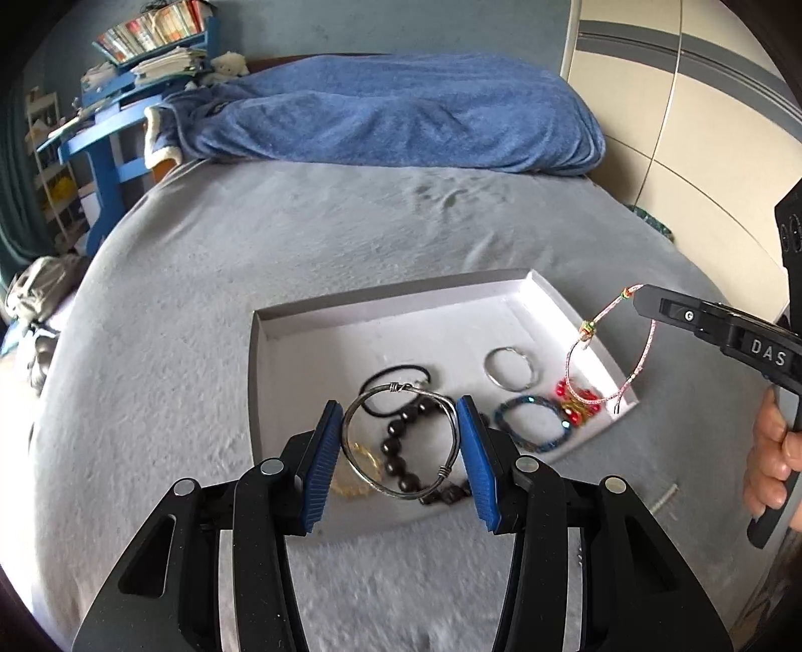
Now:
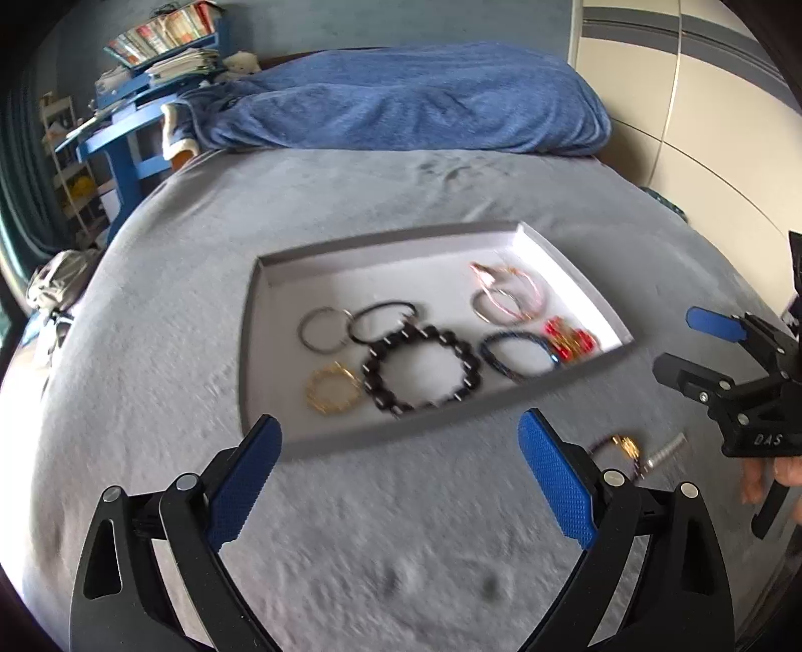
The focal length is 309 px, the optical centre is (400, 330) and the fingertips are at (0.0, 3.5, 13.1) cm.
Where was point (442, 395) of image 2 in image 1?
[462, 471]
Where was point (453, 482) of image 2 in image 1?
[476, 555]
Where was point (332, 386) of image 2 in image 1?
[351, 466]
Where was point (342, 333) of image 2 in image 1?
[356, 404]
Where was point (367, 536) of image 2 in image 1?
[400, 609]
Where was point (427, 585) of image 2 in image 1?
[457, 643]
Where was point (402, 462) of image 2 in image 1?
[428, 540]
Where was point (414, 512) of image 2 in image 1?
[443, 585]
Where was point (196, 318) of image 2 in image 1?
[189, 373]
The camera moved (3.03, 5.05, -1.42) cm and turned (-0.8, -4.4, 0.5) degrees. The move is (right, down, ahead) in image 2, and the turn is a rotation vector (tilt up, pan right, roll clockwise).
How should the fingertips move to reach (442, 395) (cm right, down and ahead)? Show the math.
In image 1: (462, 471)
Lens distortion: too large to triangulate
Estimated depth ≈ 21.0 cm
Right of the camera = (x - centre x) · depth / focal length = (442 - 400) · 21.0 / 309 = 2.9 cm
Down from the camera = (y - centre y) · depth / focal length = (395 - 330) · 21.0 / 309 = 4.4 cm
Offset = (right, down, depth) - fingertips = (2.9, 4.4, 21.0) - (0.0, 3.5, 13.1) = (2.9, 0.9, 7.9) cm
Would the fingertips close on that exact spot? no
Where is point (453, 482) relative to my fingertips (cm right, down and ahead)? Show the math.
In image 1: (476, 555)
Lens distortion: too large to triangulate
Estimated depth ≈ 16.9 cm
Right of the camera ≈ 3.2 cm
Down from the camera ≈ 9.2 cm
Offset = (right, down, depth) - fingertips = (3.2, 9.2, 16.9) - (0.0, 3.5, 13.1) = (3.2, 5.7, 3.8) cm
Would the fingertips close on that exact spot? no
